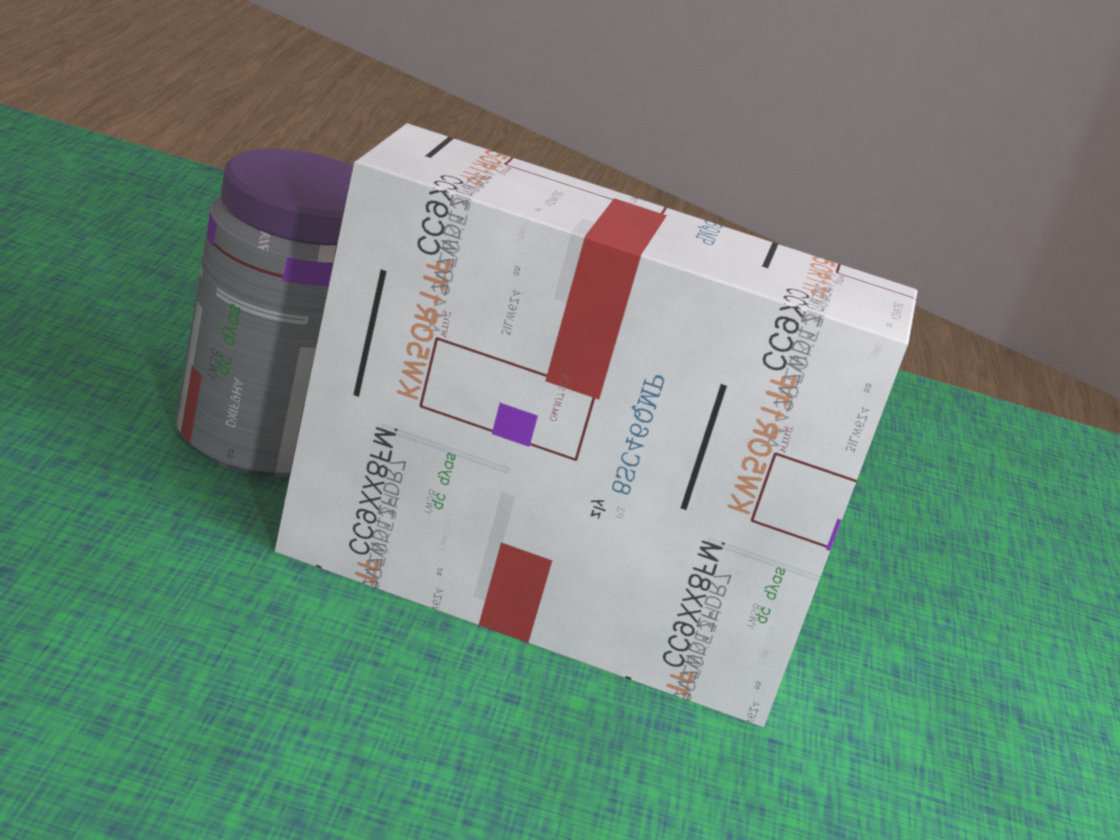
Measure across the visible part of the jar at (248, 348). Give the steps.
True span ≈ 13.4 cm
Edges: (224, 466), (289, 149)
Span in the image = sqrt((289 - 224)^2 + (466 - 149)^2) = 324 px
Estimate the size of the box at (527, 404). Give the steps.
True span ≈ 20.0 cm
Edges: (319, 335), (844, 510)
Span in the image = sqrt((844 - 319)^2 + (510 - 335)^2) = 553 px
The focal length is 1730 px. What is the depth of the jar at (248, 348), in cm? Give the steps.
Distance = focal length * true span / span in the image = 1730 * 13.4 / 324 = 71.5 cm
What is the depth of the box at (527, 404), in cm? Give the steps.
Distance = focal length * true span / span in the image = 1730 * 20.0 / 553 = 62.6 cm
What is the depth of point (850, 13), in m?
3.664
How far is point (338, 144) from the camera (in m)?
3.754
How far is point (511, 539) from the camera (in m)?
0.647
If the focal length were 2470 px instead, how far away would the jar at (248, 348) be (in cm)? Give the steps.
Distance = focal length * true span / span in the image = 2470 * 13.4 / 324 = 102.2 cm
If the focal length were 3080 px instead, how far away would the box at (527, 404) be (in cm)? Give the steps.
Distance = focal length * true span / span in the image = 3080 * 20.0 / 553 = 111.4 cm
